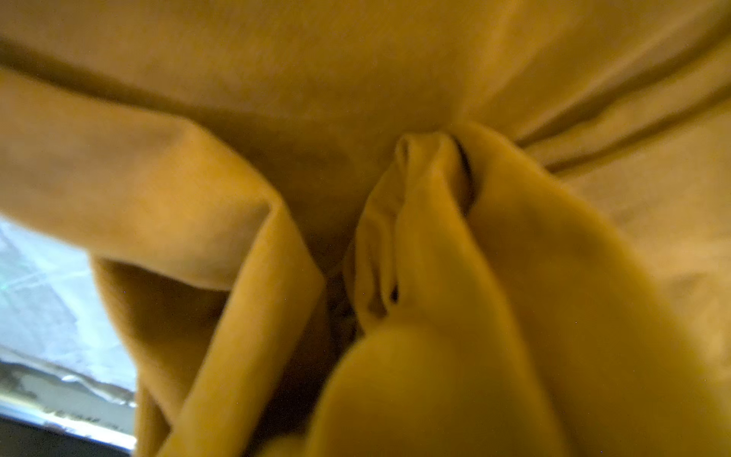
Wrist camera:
In terms of distance from the camera, by what margin does the surface at (78, 382) exceed the surface at (637, 30)? Answer in metres. Number only.
Answer:
0.031
In terms of distance from the camera, by what margin does the surface at (104, 402) exceed the surface at (519, 102)? Answer in metres. Number only.
Answer:
0.030
How far from the camera would you say the surface at (655, 197) is? Answer in metres. Number only.
Answer:
0.072
